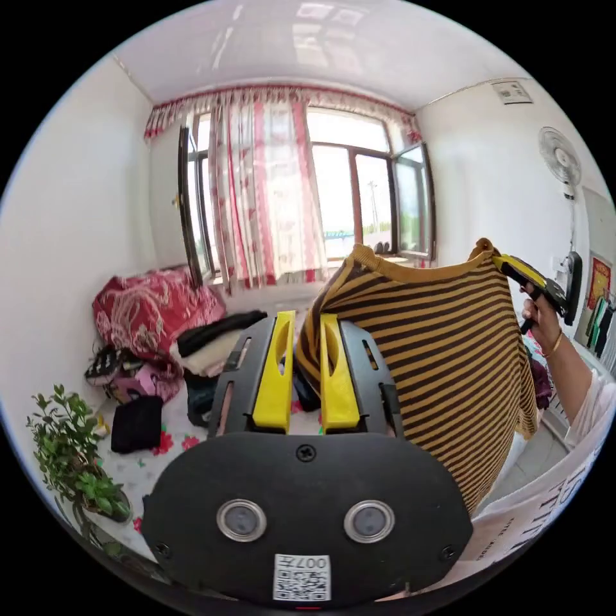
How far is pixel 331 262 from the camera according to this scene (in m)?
2.067

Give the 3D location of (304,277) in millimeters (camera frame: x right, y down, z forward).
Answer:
(-56, -377, 1888)

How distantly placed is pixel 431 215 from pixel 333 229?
121.3cm

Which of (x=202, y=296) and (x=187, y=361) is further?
(x=202, y=296)

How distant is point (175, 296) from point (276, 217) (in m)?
1.161

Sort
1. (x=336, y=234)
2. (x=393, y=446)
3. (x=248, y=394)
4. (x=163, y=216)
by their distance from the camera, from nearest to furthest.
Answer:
(x=393, y=446), (x=248, y=394), (x=163, y=216), (x=336, y=234)

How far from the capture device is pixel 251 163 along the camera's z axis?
1327 mm

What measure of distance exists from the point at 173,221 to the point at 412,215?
2764 mm

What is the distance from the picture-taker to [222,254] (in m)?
1.600

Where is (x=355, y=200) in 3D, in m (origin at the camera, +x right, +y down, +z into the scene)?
(0.556, -1.379, 1.935)

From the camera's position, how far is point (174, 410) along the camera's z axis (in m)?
0.674

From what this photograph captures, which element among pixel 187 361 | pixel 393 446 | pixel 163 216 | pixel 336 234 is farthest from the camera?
pixel 336 234

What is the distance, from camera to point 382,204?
2.014 metres

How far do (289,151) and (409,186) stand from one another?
1587 mm

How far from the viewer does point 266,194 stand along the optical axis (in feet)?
4.929

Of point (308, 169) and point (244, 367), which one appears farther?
point (308, 169)

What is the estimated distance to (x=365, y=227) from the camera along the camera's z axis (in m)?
2.088

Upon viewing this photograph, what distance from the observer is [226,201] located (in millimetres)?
1423

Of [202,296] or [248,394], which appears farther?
[202,296]

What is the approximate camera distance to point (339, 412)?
64 millimetres

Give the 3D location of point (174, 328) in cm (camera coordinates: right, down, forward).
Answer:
(-82.9, 9.2, 93.1)

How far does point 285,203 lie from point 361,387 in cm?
188.4

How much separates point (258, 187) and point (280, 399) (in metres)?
1.919
